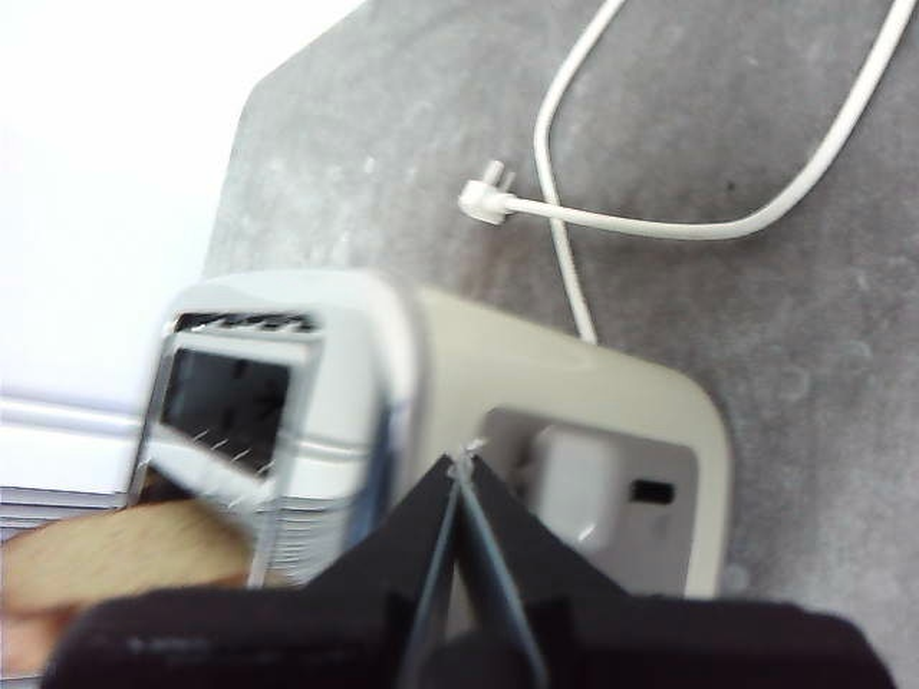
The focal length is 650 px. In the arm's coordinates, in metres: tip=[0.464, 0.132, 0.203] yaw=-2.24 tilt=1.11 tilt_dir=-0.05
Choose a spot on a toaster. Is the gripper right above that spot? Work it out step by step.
Toaster: at (313, 388)
Where the gripper would land: (837, 554)
Offset right in the picture: about -0.069 m
Offset up in the picture: about 0.037 m
Picture right, in the arm's axes = (cos(yaw), sin(yaw)) = (cos(-2.24), sin(-2.24)) = (-0.620, -0.784)
Picture up, in the arm's axes = (-sin(yaw), cos(yaw)) = (0.784, -0.620)
Move = offset right * picture right + offset up * picture up = -0.069 * (-0.620, -0.784) + 0.037 * (0.784, -0.620) = (0.072, 0.031) m
New position = tip + move = (0.464, 0.132) + (0.072, 0.031) = (0.536, 0.163) m
Length of the move = sqrt(0.072^2 + 0.031^2) = 0.078 m
Lined up (within 0.02 m)? 0.078 >= 0.02, so no
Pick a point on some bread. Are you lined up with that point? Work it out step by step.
Bread: at (84, 560)
Where the gripper would land: (837, 554)
Offset right in the picture: about -0.154 m
Offset up in the picture: about -0.007 m
Picture right, in the arm's axes = (cos(yaw), sin(yaw)) = (cos(-2.24), sin(-2.24)) = (-0.620, -0.784)
Picture up, in the arm's axes = (-sin(yaw), cos(yaw)) = (0.784, -0.620)
Move = offset right * picture right + offset up * picture up = -0.154 * (-0.620, -0.784) + (-0.007) * (0.784, -0.620) = (0.090, 0.125) m
New position = tip + move = (0.464, 0.132) + (0.090, 0.125) = (0.554, 0.257) m
Length of the move = sqrt(0.090^2 + 0.125^2) = 0.154 m
Lined up (within 0.02 m)? 0.154 >= 0.02, so no
